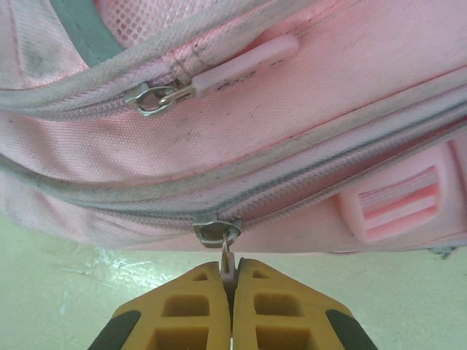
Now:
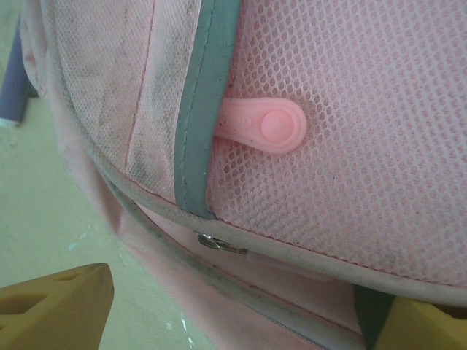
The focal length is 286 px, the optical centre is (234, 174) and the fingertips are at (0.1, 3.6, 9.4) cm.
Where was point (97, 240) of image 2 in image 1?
[78, 288]
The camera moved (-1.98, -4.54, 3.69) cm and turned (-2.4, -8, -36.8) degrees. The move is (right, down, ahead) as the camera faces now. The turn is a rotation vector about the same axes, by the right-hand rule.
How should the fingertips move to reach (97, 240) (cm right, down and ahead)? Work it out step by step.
Same point in image 1: (78, 288)
Lens distortion: small
Corrected for the turn = (78, 288) rotated by (2.4, 8, 36.8) degrees = (96, 173)
Shift in y = 173 - 240 = -67 px
Pixels from centre = 173 - 174 = -1 px
Depth = (focal length * move down - pixels from centre * move ahead) / shift = (286 * (-4.54) - (-1) * 3.69) / (-67) = (-1298.44 - (-3.69)) / (-67) = -1294.75 / (-67) = 19.3 cm
Right of the camera ≈ -9.4 cm
Down from the camera ≈ 4.6 cm
Offset = (right, down, depth) - fingertips = (-9.4, 4.6, 19.3) - (0.1, 3.6, 9.4) = (-9.5, 1.0, 9.9) cm
Would closing now pinch that exact spot? no
